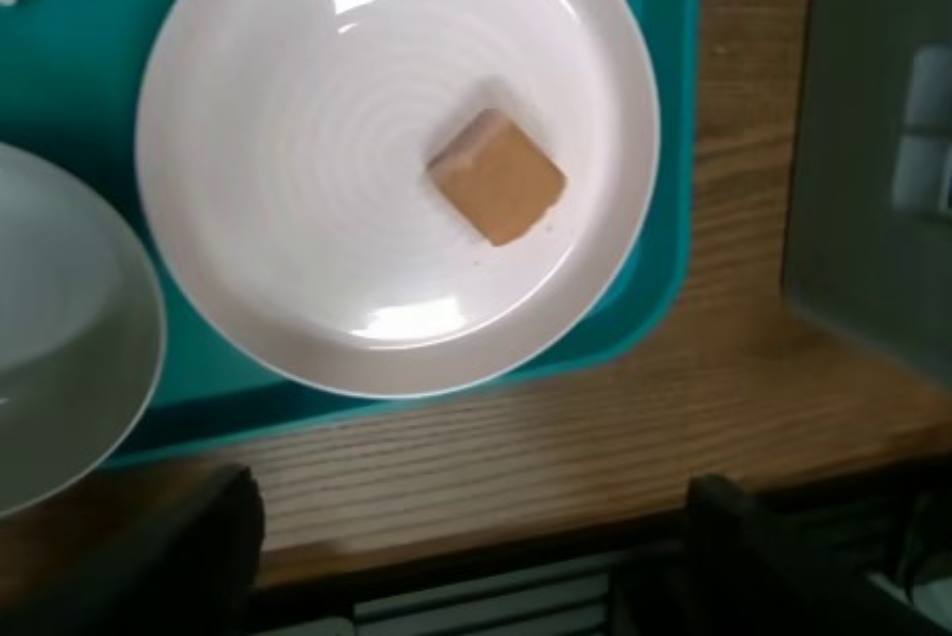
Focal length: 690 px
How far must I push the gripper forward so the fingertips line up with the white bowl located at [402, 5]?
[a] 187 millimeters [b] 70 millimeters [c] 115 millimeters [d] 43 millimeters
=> [a]
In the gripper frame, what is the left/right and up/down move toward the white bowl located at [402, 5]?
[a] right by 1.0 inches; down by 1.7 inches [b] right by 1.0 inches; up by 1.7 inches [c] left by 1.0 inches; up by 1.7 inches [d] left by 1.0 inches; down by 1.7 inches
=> [c]
